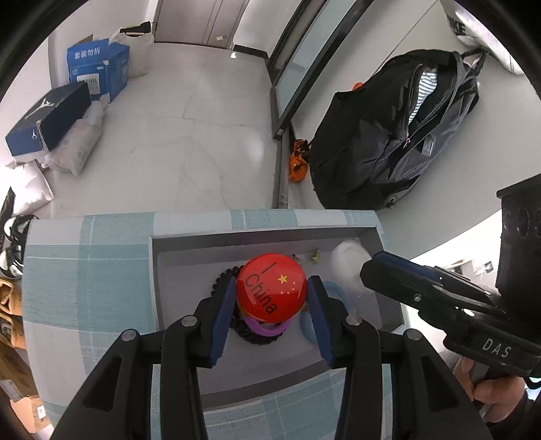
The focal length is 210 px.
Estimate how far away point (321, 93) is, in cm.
69.4
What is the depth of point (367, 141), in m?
0.33
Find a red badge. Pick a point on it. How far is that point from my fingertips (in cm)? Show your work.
Where the fingertips would meet: pixel (269, 285), depth: about 13.1 cm
Red badge: pixel (271, 283), depth: about 11.9 cm
Ahead = object depth - fingertip depth = 11.9 - 13.1 = -1.2 cm
Right of the fingertips: about 0.1 cm
Down from the fingertips: about -0.4 cm
Straight-line distance = sqrt(ahead^2 + right^2 + down^2) = sqrt((-1.2)^2 + 0.1^2 + (-0.4)^2) = 1.3 cm
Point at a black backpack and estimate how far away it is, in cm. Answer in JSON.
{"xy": [369, 156], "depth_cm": 34.1}
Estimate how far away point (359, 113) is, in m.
0.33
